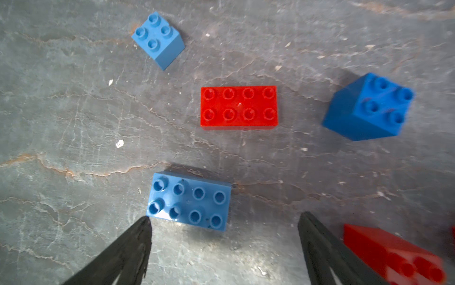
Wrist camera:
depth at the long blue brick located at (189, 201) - 12.8 cm
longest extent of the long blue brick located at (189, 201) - 6.5 cm
